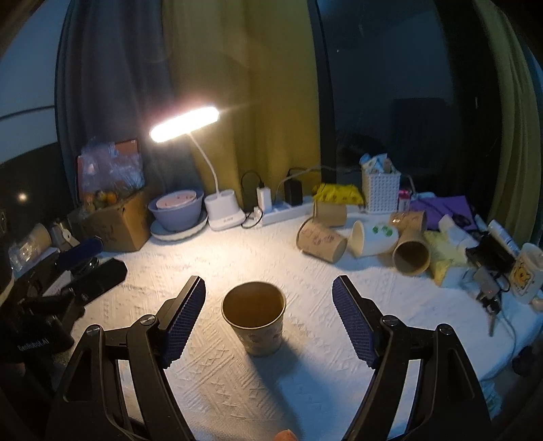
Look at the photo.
[request] What is the longest measurement of the cup @ (315, 239)?
[reply] 0.097 metres
[request] Seen from the camera, which is farther off, the lamp or the white basket?
[reply] the lamp
[request] Confirm or deny: the cup @ (315, 239) is wider than 0.1 metres. Answer yes or no.
[reply] no
[request] What's the camera depth reading for the purple bowl @ (182, 218)?
[reply] 0.515 metres
[request] Where along the depth axis is the white cloth, counting from the camera?
[reply] 0.182 metres
